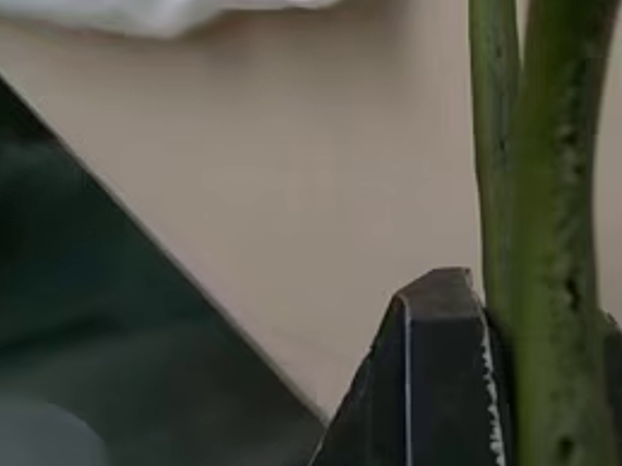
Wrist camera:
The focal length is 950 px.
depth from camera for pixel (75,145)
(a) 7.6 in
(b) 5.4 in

a

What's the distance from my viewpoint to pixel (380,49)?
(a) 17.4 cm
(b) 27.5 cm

a

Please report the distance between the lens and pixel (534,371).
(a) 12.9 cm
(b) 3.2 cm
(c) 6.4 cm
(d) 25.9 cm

c

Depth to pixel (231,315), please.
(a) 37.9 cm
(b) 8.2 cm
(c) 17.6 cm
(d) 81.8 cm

c

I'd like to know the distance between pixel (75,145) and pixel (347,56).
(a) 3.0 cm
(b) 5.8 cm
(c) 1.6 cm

b

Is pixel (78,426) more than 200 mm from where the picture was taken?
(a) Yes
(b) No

a

